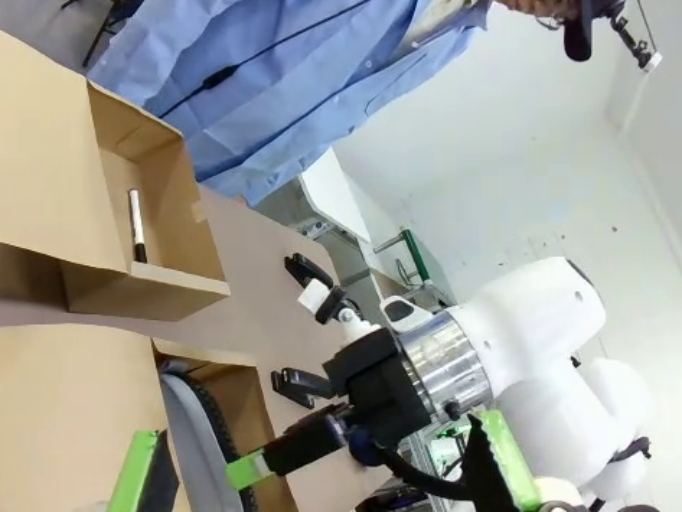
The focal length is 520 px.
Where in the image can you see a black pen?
(137,227)

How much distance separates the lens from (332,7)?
26.33 inches

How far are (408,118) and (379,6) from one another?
260.7 cm

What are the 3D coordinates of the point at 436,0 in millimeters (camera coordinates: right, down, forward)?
(145, -375, 702)

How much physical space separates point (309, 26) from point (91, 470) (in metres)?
0.617

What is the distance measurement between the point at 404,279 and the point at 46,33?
78.31 inches

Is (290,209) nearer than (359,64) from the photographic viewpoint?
No

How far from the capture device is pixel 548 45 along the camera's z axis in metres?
2.930

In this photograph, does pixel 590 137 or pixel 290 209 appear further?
pixel 590 137

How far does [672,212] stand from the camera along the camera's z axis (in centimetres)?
318.9

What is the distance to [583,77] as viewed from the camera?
3.225 metres

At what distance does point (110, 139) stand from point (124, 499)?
0.611 meters

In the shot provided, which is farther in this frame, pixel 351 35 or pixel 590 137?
pixel 590 137

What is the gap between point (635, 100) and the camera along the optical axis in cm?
324.6

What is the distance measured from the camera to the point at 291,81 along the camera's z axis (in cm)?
74.9

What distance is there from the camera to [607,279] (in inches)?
128.65

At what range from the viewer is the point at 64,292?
18.28 inches

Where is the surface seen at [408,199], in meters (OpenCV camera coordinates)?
(0.526, -0.436, 4.016)
